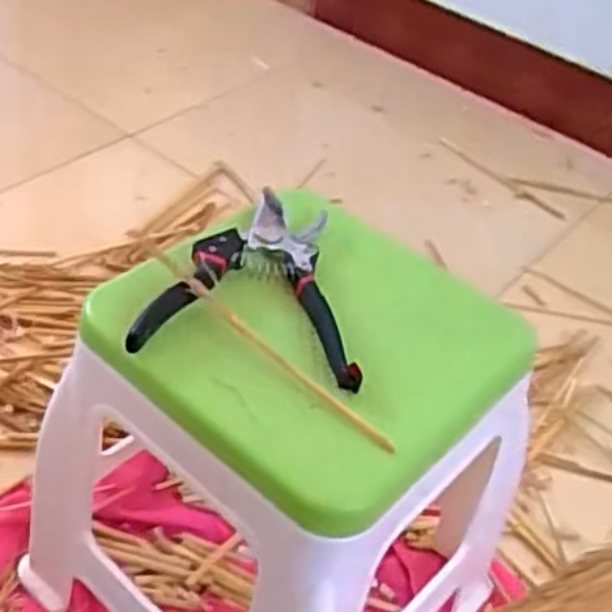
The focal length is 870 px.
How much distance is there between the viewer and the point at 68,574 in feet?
2.25

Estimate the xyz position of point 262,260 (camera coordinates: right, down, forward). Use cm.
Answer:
(-3.0, -3.1, 60.1)

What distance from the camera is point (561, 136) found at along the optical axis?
1.48 meters

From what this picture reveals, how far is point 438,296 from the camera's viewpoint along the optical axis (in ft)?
2.01

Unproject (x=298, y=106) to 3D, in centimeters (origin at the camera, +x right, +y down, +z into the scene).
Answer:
(-1.2, -32.8, 142.8)

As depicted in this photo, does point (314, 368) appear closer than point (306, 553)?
No

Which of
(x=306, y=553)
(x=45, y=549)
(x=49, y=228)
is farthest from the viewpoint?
(x=49, y=228)

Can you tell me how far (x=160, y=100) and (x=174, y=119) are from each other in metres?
0.14

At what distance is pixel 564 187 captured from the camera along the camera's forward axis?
4.505ft

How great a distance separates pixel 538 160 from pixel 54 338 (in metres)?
0.83

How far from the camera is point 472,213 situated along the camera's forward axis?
4.249ft

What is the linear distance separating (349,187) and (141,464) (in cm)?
64.2

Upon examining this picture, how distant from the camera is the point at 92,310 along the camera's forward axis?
0.57 meters

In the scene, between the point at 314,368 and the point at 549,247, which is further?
the point at 549,247

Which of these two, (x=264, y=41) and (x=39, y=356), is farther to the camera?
(x=264, y=41)

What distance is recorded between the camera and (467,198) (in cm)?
132.6

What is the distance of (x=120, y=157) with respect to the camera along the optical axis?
127.9 cm

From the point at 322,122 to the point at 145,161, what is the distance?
30.0 cm

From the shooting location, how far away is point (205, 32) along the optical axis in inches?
62.74

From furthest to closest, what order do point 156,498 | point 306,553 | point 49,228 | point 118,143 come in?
point 118,143 > point 49,228 > point 156,498 > point 306,553

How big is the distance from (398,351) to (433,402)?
0.04 metres

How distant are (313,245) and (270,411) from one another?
14.4cm

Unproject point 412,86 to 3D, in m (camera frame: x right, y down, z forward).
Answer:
(0.185, -0.380, 1.517)
